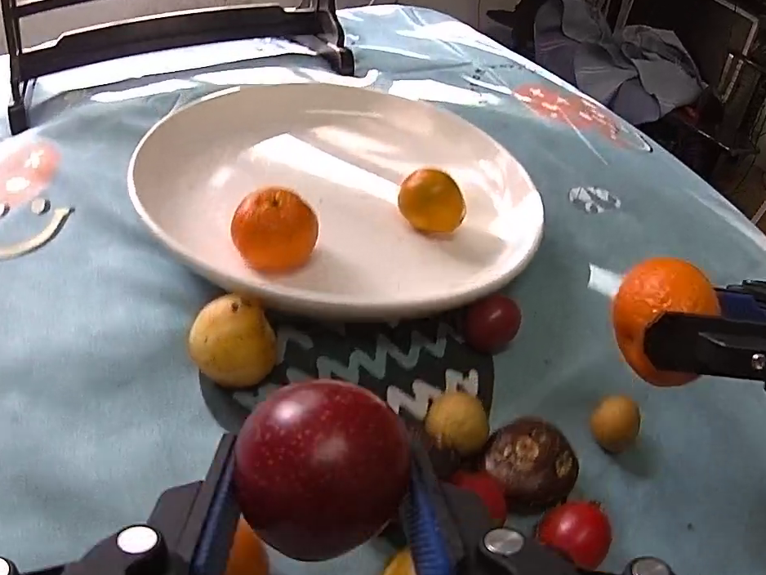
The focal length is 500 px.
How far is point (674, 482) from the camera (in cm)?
19.5
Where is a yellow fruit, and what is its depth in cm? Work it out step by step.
Pixel: (229, 340)
Edges: (231, 295), (231, 387)
Size in the image = 387 - 295 = 92 px
True size ≈ 3.9 cm
Depth = focal length · true size / size in the image = 500 · 3.9 / 92 = 21.2 cm
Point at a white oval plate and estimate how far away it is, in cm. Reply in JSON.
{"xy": [339, 144], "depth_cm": 36.5}
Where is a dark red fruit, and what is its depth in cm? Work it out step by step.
Pixel: (492, 321)
Edges: (492, 296), (492, 353)
Size in the image = 353 - 296 = 57 px
True size ≈ 2.9 cm
Depth = focal length · true size / size in the image = 500 · 2.9 / 57 = 25.4 cm
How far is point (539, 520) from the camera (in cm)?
18.0
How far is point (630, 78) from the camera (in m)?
0.898
